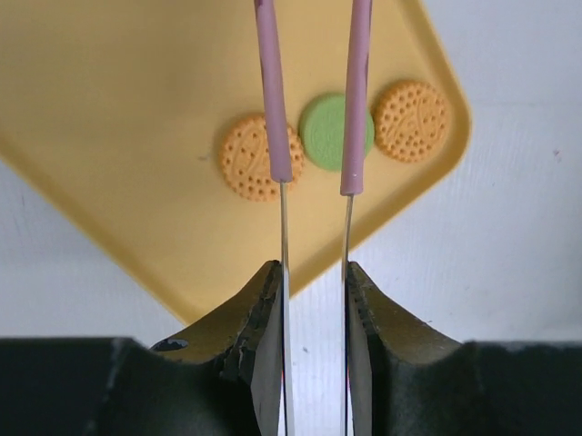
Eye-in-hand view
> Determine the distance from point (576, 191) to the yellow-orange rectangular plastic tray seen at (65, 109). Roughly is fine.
36 centimeters
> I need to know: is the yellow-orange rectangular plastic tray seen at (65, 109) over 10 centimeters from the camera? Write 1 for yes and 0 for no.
1
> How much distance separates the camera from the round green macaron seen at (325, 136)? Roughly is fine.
23 centimeters
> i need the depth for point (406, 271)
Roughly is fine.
28 centimeters
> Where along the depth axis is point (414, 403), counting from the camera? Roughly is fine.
4 centimeters
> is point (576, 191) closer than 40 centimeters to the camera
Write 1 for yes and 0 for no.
1
